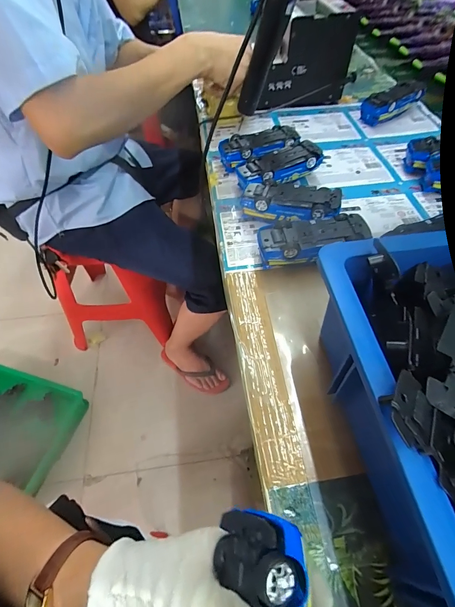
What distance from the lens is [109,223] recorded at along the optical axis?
68.8 cm

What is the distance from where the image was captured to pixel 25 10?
1.270 feet

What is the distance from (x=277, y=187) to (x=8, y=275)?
145.9 centimetres

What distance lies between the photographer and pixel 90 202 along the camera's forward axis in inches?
26.89

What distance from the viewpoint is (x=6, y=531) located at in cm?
24.5

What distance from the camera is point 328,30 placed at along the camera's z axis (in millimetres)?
577

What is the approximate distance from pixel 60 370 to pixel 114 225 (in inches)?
26.80

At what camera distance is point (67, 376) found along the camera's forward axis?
1.101m

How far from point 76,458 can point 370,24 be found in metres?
1.564

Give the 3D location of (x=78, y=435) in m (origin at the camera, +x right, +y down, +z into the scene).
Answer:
(-0.469, 0.416, 0.997)

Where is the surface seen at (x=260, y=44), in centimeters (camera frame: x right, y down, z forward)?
(4.9, -38.8, 47.4)

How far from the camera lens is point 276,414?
11.54 inches

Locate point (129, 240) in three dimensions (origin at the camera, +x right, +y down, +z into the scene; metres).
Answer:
(-0.214, -0.138, 0.692)

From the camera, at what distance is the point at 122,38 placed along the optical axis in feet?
2.573

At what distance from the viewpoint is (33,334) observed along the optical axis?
3.920 ft

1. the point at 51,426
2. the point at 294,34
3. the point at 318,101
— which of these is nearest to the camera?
the point at 294,34

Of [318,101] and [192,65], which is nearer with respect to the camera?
[192,65]

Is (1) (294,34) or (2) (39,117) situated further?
(1) (294,34)

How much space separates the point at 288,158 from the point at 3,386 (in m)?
1.115

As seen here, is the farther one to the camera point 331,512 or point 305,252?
point 305,252

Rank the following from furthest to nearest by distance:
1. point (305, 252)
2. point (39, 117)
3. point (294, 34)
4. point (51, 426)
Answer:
point (51, 426)
point (294, 34)
point (39, 117)
point (305, 252)

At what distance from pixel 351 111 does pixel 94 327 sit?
101.3 cm

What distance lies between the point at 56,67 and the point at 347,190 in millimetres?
423
